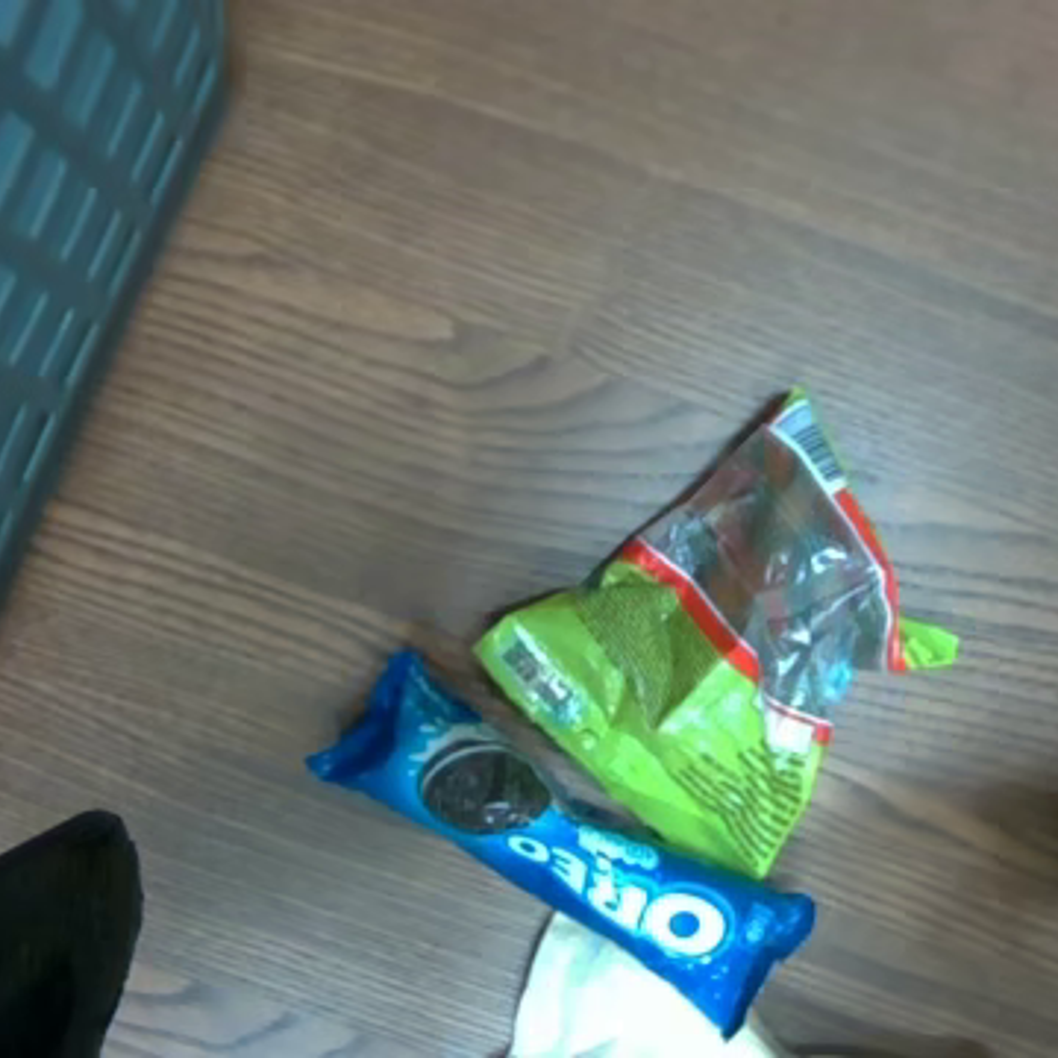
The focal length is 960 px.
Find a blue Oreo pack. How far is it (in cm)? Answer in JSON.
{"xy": [697, 921], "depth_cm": 35.2}
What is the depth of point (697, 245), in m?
0.401
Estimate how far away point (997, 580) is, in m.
0.405
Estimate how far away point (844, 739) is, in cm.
39.8
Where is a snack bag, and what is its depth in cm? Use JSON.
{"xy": [677, 665], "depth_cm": 35.6}
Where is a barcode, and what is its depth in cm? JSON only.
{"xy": [794, 427], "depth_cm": 36.5}
